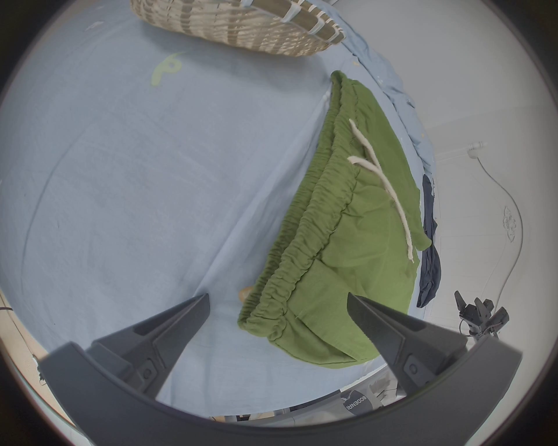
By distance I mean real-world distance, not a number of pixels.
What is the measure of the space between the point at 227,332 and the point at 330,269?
0.307ft

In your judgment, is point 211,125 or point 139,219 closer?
point 139,219

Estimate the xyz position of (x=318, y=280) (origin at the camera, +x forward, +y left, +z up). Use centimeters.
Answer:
(11.0, -3.1, -4.4)

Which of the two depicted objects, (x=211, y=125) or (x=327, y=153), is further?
(x=327, y=153)

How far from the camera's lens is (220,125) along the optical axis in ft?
0.327

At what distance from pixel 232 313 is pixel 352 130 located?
0.694 ft

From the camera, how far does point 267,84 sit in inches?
4.84

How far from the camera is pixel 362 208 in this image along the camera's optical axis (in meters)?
0.122

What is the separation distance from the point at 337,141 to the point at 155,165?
0.154 meters

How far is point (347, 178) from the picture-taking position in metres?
0.122

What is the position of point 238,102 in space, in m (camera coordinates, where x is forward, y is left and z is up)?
(0.107, 0.035, 0.105)

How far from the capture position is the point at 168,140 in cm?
8.1

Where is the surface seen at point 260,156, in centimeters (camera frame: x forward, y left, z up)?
(11.5, 1.5, 5.4)

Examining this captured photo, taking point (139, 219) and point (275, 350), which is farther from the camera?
point (275, 350)

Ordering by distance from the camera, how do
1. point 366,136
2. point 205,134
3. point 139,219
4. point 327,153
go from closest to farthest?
point 139,219 → point 205,134 → point 327,153 → point 366,136

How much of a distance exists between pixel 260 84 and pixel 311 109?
65 mm

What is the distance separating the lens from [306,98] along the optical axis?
14.8 centimetres

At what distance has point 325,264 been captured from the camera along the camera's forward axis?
0.114m

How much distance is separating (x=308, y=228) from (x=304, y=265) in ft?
0.086

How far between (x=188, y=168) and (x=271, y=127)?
8.1cm

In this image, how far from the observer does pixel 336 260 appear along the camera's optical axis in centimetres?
11.5

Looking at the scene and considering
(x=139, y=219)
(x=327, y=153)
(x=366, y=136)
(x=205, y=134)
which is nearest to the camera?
(x=139, y=219)

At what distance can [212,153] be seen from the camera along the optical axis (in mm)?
96
